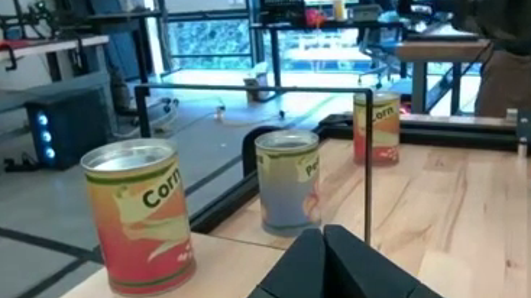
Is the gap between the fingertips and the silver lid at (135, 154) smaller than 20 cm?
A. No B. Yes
A. No
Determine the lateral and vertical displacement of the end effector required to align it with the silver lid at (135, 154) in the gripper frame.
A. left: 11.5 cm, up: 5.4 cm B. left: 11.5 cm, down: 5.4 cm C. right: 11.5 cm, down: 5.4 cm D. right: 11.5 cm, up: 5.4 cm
B. left: 11.5 cm, down: 5.4 cm
